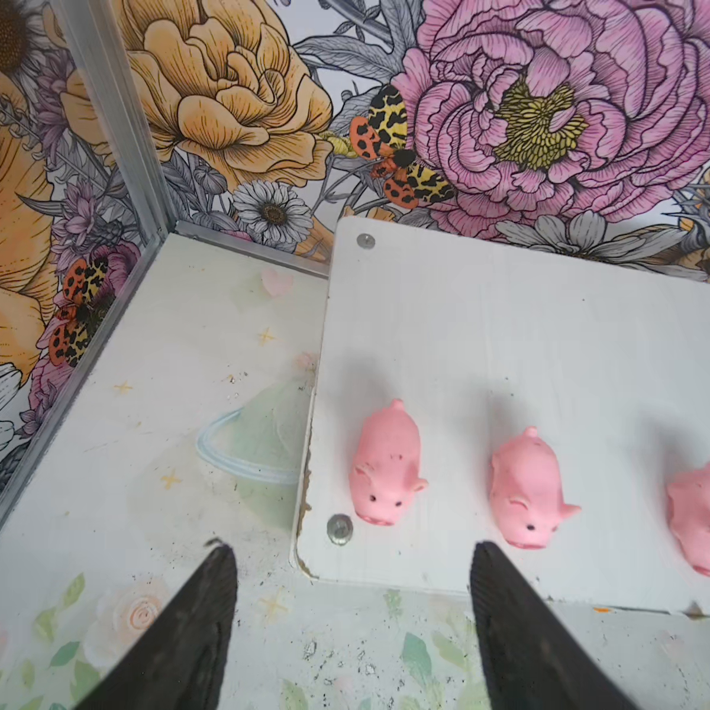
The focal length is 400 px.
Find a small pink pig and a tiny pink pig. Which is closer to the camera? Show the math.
Small pink pig: pixel (709, 509), depth ≈ 19.0 cm
Tiny pink pig: pixel (385, 481), depth ≈ 16.8 cm
Compare the depths: 16.8 < 19.0
Closer to the camera: tiny pink pig
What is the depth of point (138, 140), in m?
0.545
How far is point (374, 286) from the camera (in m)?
0.242
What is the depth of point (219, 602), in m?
0.083
